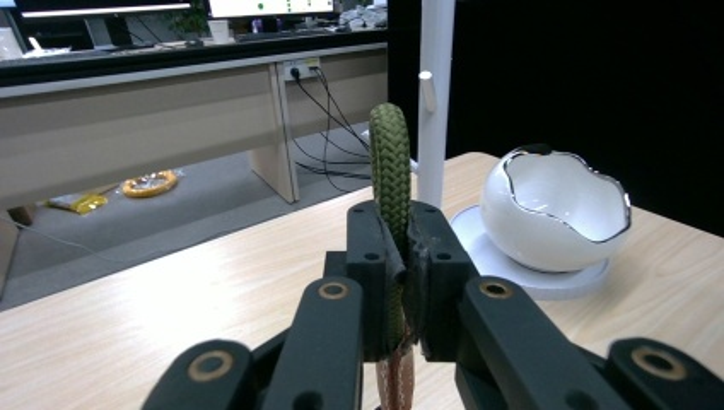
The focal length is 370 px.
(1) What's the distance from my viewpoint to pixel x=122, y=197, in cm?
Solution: It's about 188.2 centimeters away.
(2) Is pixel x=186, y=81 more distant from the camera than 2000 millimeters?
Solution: no
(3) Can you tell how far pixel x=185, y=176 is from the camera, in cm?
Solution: About 204.9 centimeters.
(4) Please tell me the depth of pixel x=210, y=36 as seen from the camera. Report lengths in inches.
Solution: Maybe 53.4 inches.
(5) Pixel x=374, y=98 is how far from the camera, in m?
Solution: Its depth is about 1.690 meters.
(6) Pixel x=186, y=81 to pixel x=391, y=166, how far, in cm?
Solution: That's roughly 137.9 centimeters.
